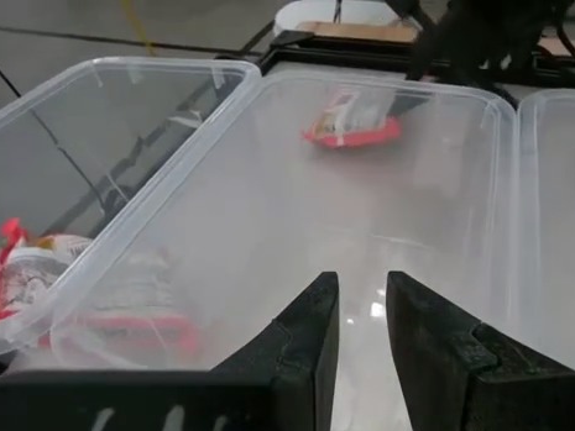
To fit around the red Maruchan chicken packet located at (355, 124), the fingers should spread 0.063 m.
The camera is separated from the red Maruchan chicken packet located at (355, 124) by 0.322 m.
